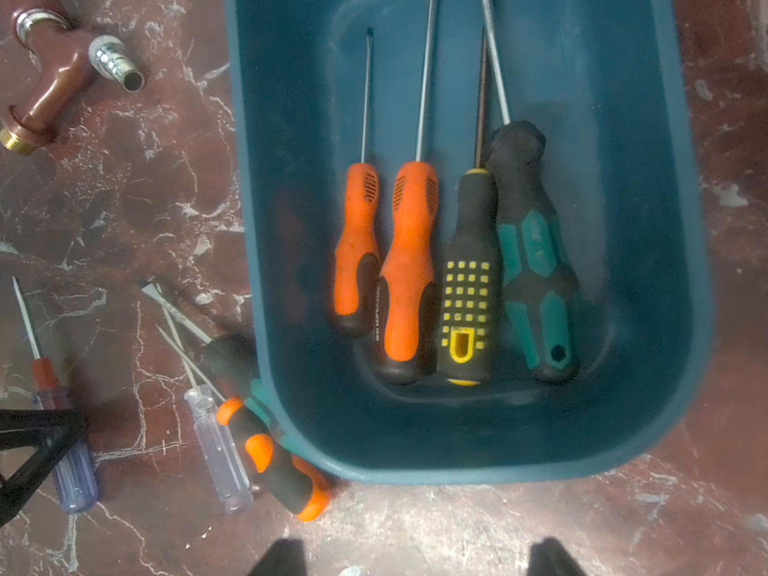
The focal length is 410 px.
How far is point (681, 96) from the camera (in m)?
0.129
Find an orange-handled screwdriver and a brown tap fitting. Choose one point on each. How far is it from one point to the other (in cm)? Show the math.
Orange-handled screwdriver: pixel (356, 256), depth ≈ 20.8 cm
Brown tap fitting: pixel (78, 55), depth ≈ 27.3 cm
Offset across the image ≈ 23.6 cm
Depth offset = 27.3 - 20.8 = 6.5 cm
Total distance = √(offset across the image² + depth offset²) = √(23.6² + 6.5²) = 24.5 cm
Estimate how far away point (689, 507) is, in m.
0.186
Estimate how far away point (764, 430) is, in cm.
17.8
